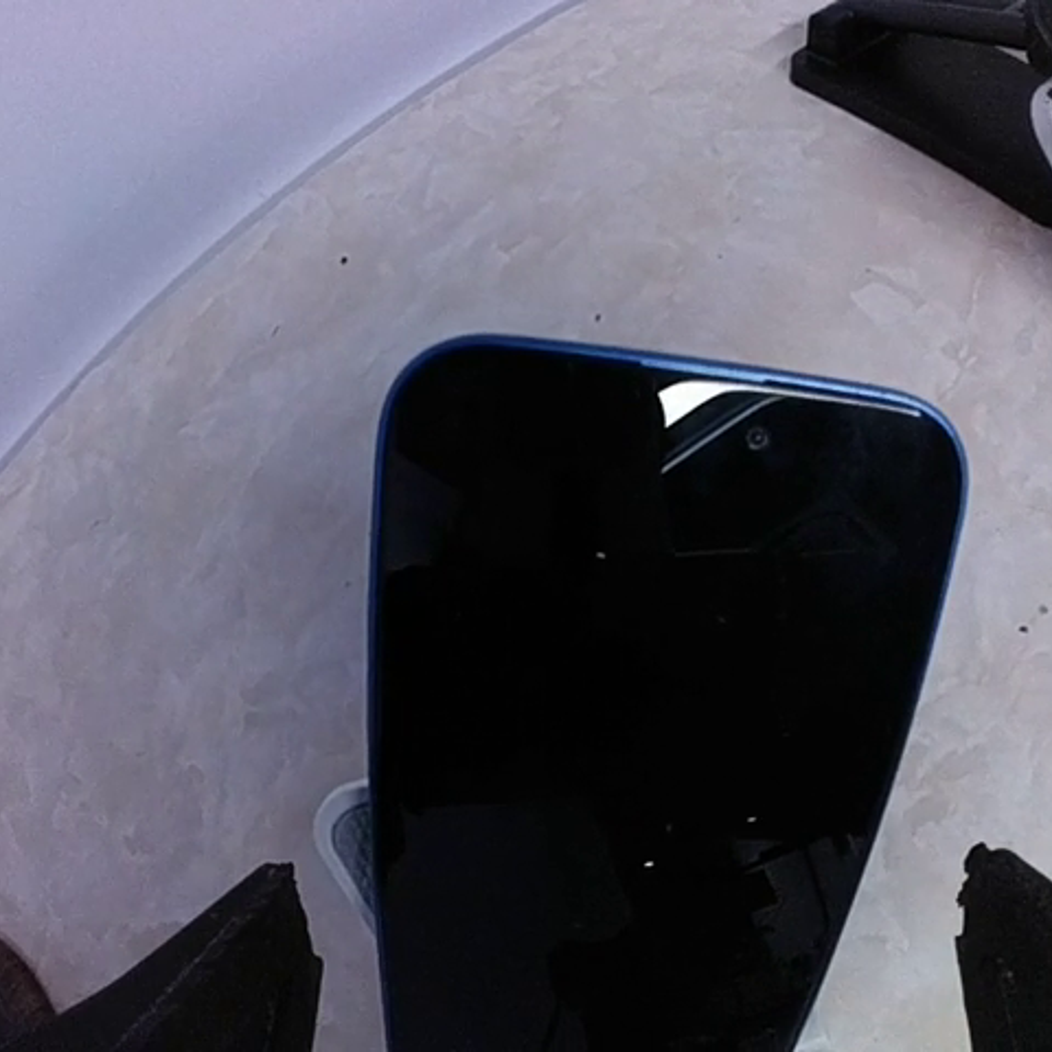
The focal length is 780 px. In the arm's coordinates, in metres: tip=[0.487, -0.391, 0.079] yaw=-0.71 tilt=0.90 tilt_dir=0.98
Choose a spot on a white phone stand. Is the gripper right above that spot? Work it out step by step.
White phone stand: pixel (345, 844)
Going straight down, the gripper lands at: (641, 908)
Offset right in the picture ≈ -0.045 m
Offset up in the picture ≈ 0.008 m
Picture right, in the arm's axes = (cos(yaw), sin(yaw)) = (cos(-0.71), sin(-0.71)) = (0.758, -0.652)
Picture up, in the arm's axes = (-sin(yaw), cos(yaw)) = (0.652, 0.758)
Move = offset right × picture right + offset up × picture up = -0.045 × (0.758, -0.652) + 0.008 × (0.652, 0.758) = (-0.029, 0.035) m
New position = tip + move = (0.487, -0.391) + (-0.029, 0.035) = (0.458, -0.356) m
Distance to move = √((-0.029)² + 0.035²) = 0.045 m
Lined up (within 0.02 m)? 0.045 ≥ 0.02, so no
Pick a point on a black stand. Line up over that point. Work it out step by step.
Black stand: pixel (934, 101)
Going straight down, the gripper lands at: (641, 908)
Offset right in the picture ≈ 0.102 m
Offset up in the picture ≈ 0.227 m
Picture right, in the arm's axes = (cos(yaw), sin(yaw)) = (cos(-0.71), sin(-0.71)) = (0.758, -0.652)
Picture up, in the arm's axes = (-sin(yaw), cos(yaw)) = (0.652, 0.758)
Move = offset right × picture right + offset up × picture up = 0.102 × (0.758, -0.652) + 0.227 × (0.652, 0.758) = (0.225, 0.106) m
New position = tip + move = (0.487, -0.391) + (0.225, 0.106) = (0.712, -0.285) m
Distance to move = √(0.225² + 0.106²) = 0.249 m
Lined up before the move (within 0.02 m)? 0.249 ≥ 0.02, so no
